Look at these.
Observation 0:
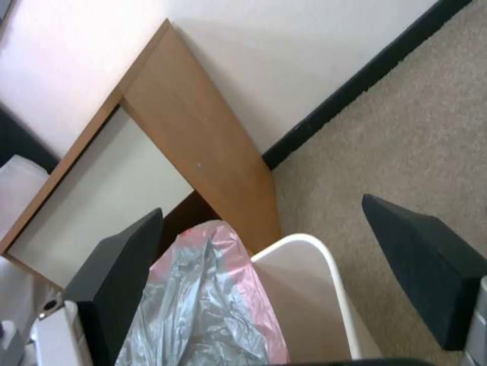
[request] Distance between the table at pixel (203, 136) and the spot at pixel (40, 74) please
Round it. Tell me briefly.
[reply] Looks like 20 in.
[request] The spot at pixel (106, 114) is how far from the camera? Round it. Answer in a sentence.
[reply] I'd say 13 in.
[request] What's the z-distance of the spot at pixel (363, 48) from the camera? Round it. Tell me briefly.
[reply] About 26 in.
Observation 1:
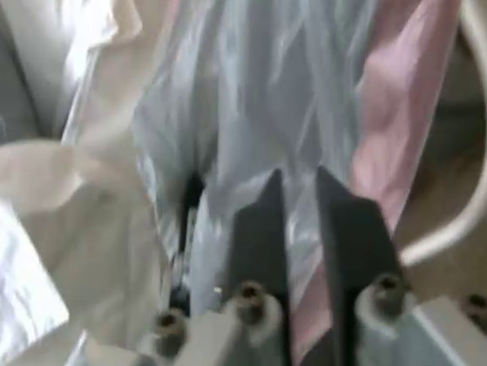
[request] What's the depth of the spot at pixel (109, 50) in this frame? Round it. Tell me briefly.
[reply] About 26 in from the camera.
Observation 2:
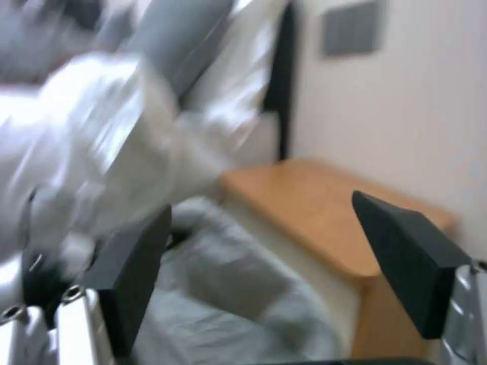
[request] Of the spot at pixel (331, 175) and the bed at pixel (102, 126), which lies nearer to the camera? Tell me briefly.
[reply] Closer: the bed at pixel (102, 126)
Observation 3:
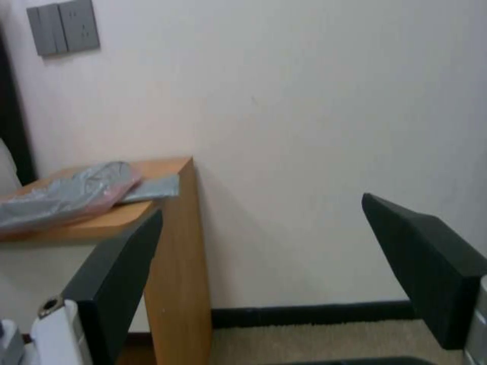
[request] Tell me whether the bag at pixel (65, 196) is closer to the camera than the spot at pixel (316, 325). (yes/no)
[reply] yes
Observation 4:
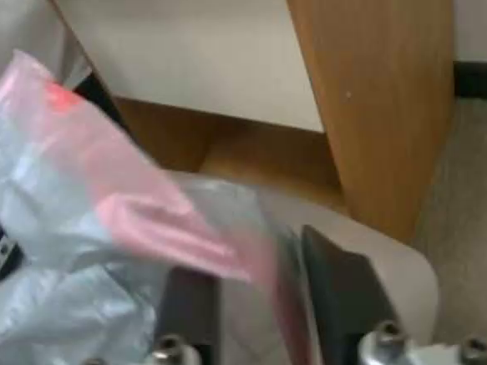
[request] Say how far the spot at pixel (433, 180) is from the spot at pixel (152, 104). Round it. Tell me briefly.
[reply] approx 19 in
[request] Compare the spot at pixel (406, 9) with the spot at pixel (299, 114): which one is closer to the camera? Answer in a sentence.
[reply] The spot at pixel (299, 114) is closest.
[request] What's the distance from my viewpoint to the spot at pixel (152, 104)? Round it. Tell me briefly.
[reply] Roughly 27 in from the viewpoint.
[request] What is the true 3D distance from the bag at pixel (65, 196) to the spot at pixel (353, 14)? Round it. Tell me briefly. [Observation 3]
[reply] Best guess: 26 in.
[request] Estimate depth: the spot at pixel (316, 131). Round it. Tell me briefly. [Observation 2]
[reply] Around 30 in.
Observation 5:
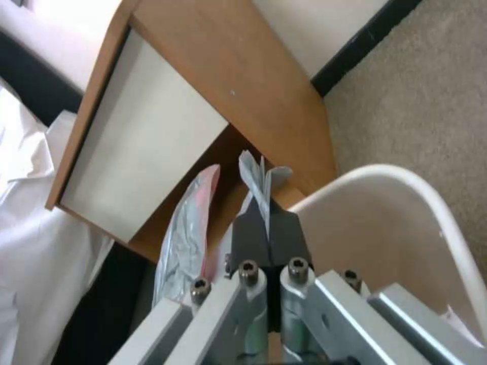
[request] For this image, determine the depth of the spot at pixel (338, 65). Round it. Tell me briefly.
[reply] 26 in or so.
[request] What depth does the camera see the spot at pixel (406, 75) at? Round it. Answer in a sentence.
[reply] It's 20 in away.
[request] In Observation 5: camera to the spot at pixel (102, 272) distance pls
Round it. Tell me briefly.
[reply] About 23 in from the camera.
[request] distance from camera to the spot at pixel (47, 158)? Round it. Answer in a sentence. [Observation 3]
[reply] Its depth is about 29 in.
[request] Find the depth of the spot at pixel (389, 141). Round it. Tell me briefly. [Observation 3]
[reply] Around 26 in.
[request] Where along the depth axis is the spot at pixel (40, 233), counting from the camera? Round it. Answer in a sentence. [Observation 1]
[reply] Its depth is about 17 in.
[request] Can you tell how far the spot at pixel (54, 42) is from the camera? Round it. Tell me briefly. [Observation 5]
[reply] 26 in, roughly.
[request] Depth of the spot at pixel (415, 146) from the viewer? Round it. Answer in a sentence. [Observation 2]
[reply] The spot at pixel (415, 146) sits about 22 in away.
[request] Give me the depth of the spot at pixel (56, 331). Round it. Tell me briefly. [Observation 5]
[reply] About 19 in.
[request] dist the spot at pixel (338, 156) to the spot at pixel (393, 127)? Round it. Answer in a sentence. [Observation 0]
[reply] My estimate is 5 in.
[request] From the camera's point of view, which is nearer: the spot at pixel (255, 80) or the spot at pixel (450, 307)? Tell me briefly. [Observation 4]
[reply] Closer: the spot at pixel (255, 80)
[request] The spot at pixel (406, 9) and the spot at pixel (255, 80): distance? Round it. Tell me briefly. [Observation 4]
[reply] ~8 in
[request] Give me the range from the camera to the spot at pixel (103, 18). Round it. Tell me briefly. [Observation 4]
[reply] Estimated at 20 in.
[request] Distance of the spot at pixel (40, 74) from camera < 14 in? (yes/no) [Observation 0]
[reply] no
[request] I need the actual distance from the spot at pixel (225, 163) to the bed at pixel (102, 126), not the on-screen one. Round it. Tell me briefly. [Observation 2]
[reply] Approximately 14 in.
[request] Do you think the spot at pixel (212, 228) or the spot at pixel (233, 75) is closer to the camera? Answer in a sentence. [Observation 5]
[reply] The spot at pixel (233, 75) is closer to the camera.
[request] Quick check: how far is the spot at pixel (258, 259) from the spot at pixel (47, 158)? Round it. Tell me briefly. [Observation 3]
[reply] Somewhere around 27 in.
